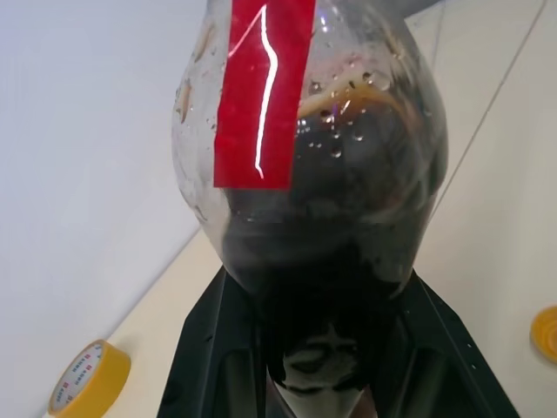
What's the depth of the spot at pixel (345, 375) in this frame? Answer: 7.0 cm
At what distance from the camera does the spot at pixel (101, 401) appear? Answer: 39.7 cm
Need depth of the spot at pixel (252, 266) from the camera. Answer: 6.0 cm
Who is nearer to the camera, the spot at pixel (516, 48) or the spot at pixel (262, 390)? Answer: the spot at pixel (262, 390)
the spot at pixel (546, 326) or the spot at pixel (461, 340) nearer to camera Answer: the spot at pixel (461, 340)
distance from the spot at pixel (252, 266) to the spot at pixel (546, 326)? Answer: 19.1 cm
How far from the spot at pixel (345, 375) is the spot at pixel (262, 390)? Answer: 1.7 cm
